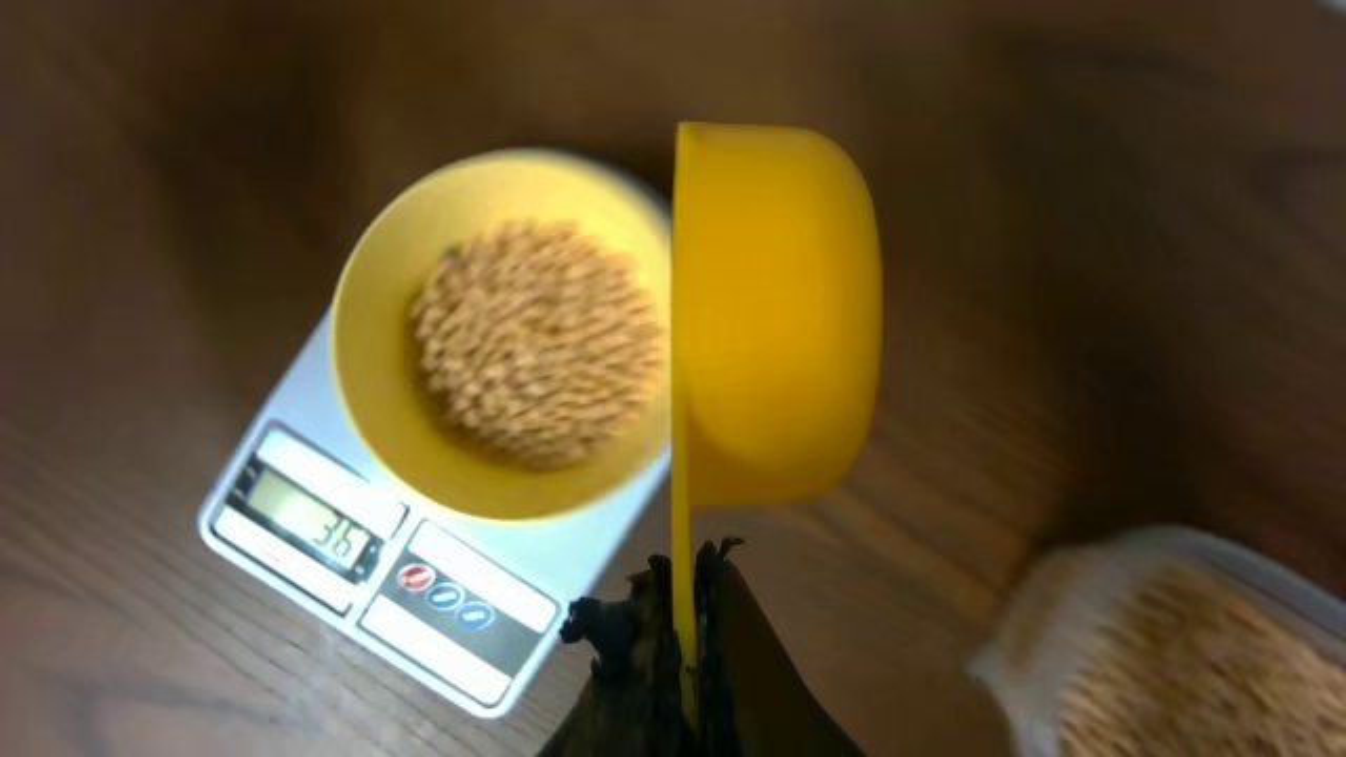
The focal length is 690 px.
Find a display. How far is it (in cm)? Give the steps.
Position in the image: (278, 497)
Endpoints: (254, 483), (360, 552)
Size in pixels = √((360 - 254)² + (552 - 483)²) = 126 px
Real size ≈ 5.1 cm
Distance from the camera = focal length × real size / size in pixels = 690 × 5.1 / 126 = 27.9 cm
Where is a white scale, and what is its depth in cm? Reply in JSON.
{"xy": [446, 587], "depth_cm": 27.9}
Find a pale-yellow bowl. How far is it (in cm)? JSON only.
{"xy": [507, 186], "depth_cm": 23.4}
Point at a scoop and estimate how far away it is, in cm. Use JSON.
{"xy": [779, 270], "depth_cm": 9.6}
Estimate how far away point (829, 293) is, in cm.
9.7
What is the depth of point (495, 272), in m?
0.255
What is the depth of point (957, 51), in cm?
32.0
